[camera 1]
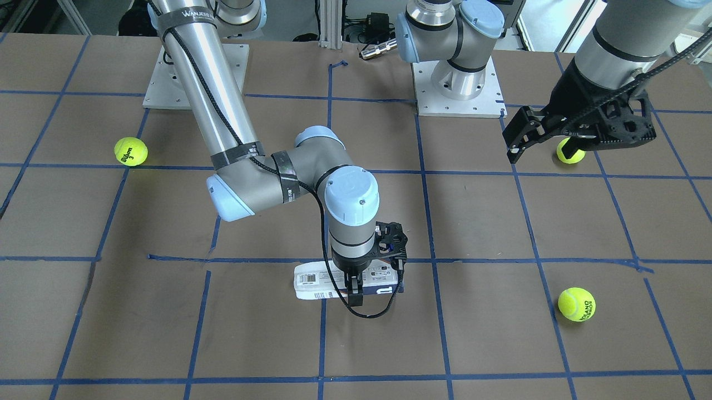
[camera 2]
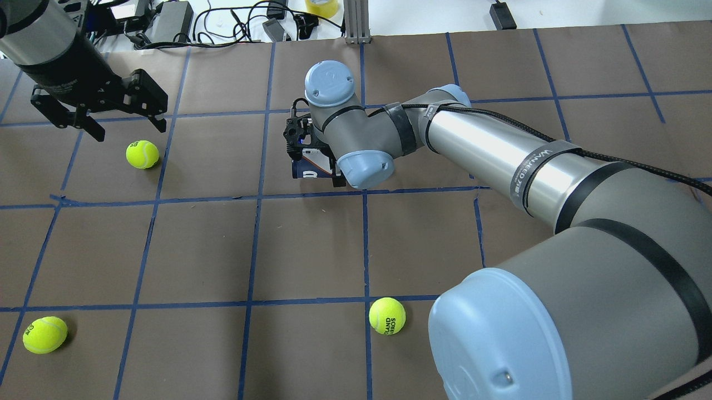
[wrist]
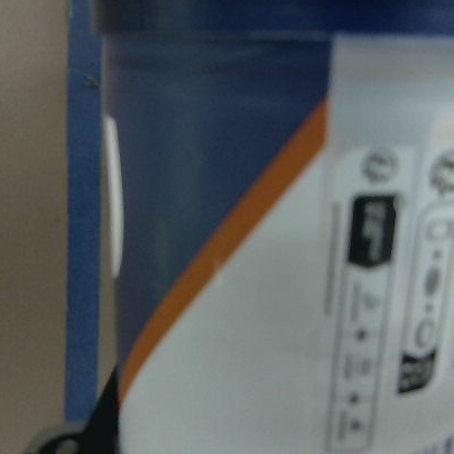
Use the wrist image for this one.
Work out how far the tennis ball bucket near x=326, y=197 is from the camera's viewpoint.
About 78 mm.
